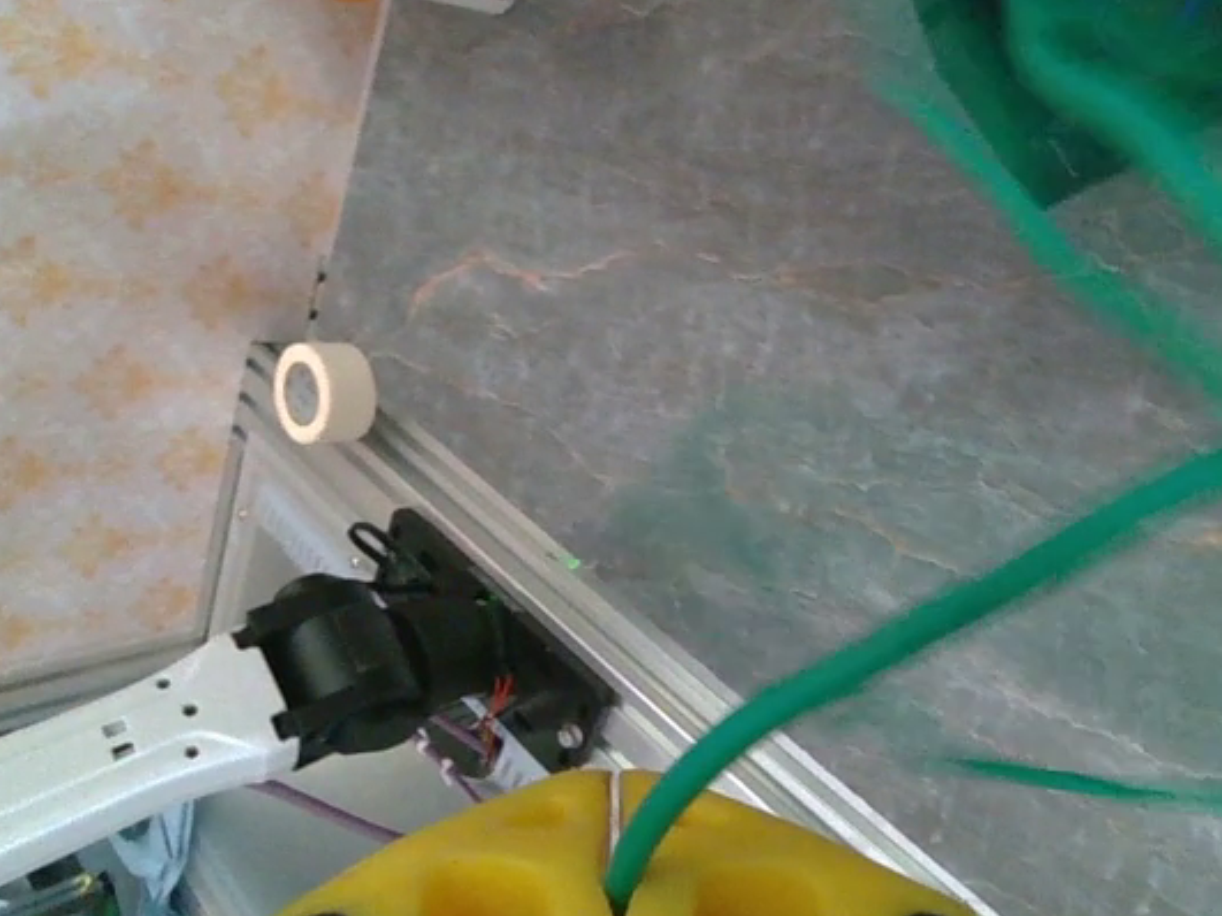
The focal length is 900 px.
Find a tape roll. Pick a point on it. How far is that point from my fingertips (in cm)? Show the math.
Where the fingertips would meet: pixel (627, 816), depth ≈ 9.3 cm
Tape roll: pixel (325, 394), depth ≈ 57.3 cm
Forward = object depth - fingertip depth = 57.3 - 9.3 = 48.0 cm
Right of the fingertips ≈ -19.0 cm
Down from the fingertips ≈ -8.8 cm
Straight-line distance = √(forward² + right² + down²) = √(48.0² + (-19.0)² + (-8.8)²) = 52.4 cm
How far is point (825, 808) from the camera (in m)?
0.412
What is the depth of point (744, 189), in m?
0.406
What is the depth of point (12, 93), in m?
0.504
